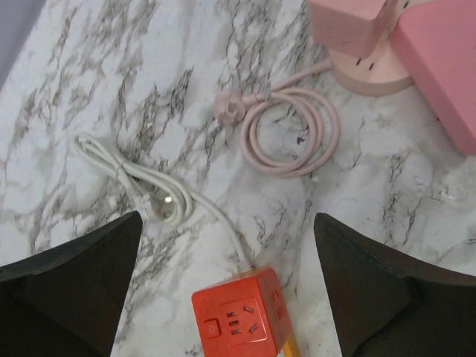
- Calling sorted(objects, key=lambda o: o.y) on pixel coordinates with y pointing down, which is first, the white plug at x=151, y=209 or the orange block-shaped power strip at x=238, y=316?
= the white plug
- If pixel rows were numbered from the bottom of the photo upward, which of the orange block-shaped power strip at x=238, y=316 or the white plug at x=151, y=209 would sit on a lower-numbered row?
= the orange block-shaped power strip
- A crop window is centered on the orange block-shaped power strip at x=238, y=316. To re-center it on the white plug at x=151, y=209, which way should it slide, left or right?
= left
- From the camera's view, which side of the white plug at x=151, y=209 should you push, left or right, to slide it toward the pink plug at x=231, y=108?
= left
